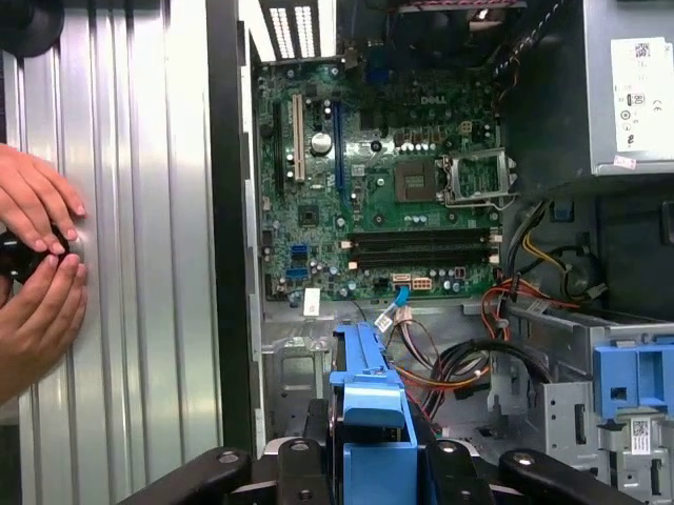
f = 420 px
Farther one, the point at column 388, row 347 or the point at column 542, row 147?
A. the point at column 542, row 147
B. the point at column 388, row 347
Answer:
B
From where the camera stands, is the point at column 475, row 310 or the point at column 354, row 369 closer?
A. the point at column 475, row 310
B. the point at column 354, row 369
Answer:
B
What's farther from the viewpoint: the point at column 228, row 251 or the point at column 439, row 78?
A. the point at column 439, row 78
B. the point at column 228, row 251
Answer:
A
